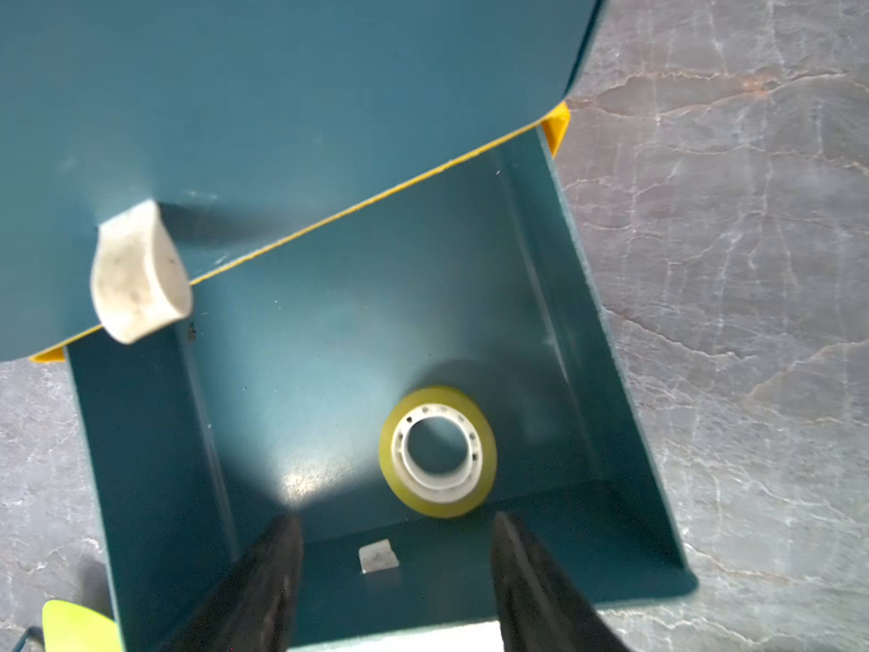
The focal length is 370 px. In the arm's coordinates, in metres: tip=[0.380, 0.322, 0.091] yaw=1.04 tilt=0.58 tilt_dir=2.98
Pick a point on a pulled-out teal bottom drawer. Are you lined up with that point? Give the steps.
Pulled-out teal bottom drawer: at (235, 414)
Where the gripper would land: (431, 461)
Offset right in the image ≈ -0.101 m
Offset up in the image ≈ 0.016 m
Image right, in the arm's axes = (cos(yaw), sin(yaw)) = (cos(1.04), sin(1.04)) = (0.506, 0.862)
Image up, in the arm's axes = (-sin(yaw), cos(yaw)) = (-0.862, 0.506)
Move = offset right × image right + offset up × image up = -0.101 × (0.506, 0.862) + 0.016 × (-0.862, 0.506) = (-0.065, -0.079) m
Target = tip + move = (0.380, 0.322) + (-0.065, -0.079) = (0.315, 0.243) m
Distance to move = √((-0.065)² + (-0.079)²) = 0.102 m
Lined up (within 0.02 m)? 0.102 ≥ 0.02, so no
